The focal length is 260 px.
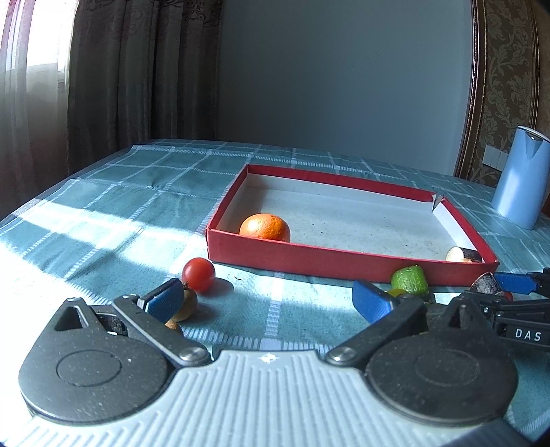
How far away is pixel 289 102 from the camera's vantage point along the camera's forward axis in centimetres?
113.5

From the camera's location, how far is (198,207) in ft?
1.022

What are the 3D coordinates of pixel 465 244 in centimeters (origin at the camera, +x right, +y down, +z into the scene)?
(26.1, 3.5, 26.6)

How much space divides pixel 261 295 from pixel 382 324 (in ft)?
0.432

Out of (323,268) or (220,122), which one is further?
(220,122)

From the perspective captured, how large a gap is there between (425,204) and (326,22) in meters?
1.038

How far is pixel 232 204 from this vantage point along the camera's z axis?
293 mm

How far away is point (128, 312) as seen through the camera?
80 mm

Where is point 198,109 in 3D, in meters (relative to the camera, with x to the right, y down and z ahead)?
(-0.347, -0.537, 1.154)

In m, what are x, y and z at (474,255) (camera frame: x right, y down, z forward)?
(0.217, 0.039, 0.203)

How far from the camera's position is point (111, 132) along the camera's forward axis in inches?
28.47

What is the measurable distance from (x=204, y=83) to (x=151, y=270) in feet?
3.933

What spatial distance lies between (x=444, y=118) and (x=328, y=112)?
0.559 meters

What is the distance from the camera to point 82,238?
22.3 centimetres

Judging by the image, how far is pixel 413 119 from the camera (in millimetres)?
960

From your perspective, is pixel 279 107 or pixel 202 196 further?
pixel 279 107

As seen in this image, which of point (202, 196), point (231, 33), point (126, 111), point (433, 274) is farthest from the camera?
point (231, 33)

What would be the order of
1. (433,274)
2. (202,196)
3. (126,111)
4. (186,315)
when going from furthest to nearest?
(126,111)
(202,196)
(433,274)
(186,315)

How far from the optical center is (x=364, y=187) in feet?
1.191

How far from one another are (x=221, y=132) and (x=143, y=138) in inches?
22.07

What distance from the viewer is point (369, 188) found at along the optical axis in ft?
1.189

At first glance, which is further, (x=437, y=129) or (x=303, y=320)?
(x=437, y=129)

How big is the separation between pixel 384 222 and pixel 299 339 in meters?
0.223
